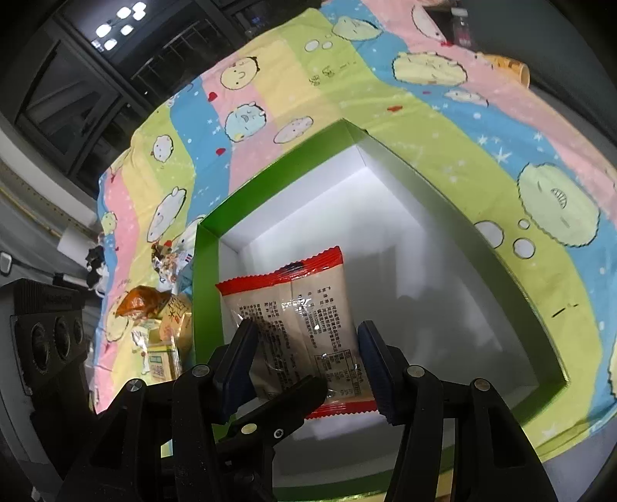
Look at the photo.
* **straight-line distance the surface at (494, 288) to the surface at (413, 341):** 72 mm
* **pixel of the green-rimmed box:** (204, 294)
